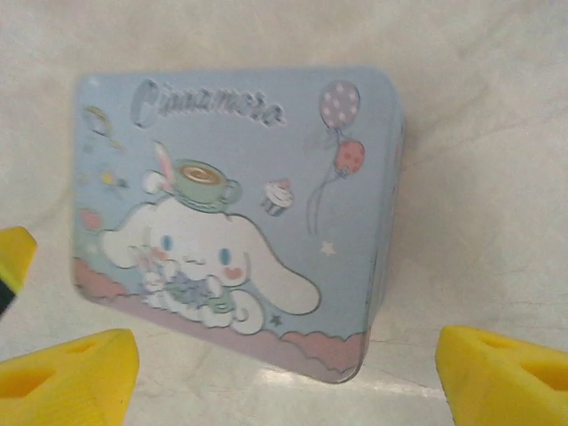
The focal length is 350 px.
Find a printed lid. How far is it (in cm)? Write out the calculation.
Position in the image: (240, 200)
Opposite edges: (233, 349), (240, 70)
Span in pixels = √((240 − 233)² + (349 − 70)²) = 279 px
Real span ≈ 12.7 cm
Distance from the camera = focal length × real span ÷ span in pixels = 350 × 12.7 ÷ 279 = 15.9 cm
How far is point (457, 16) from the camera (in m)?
0.177
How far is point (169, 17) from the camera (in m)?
0.250
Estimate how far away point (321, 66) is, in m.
0.209
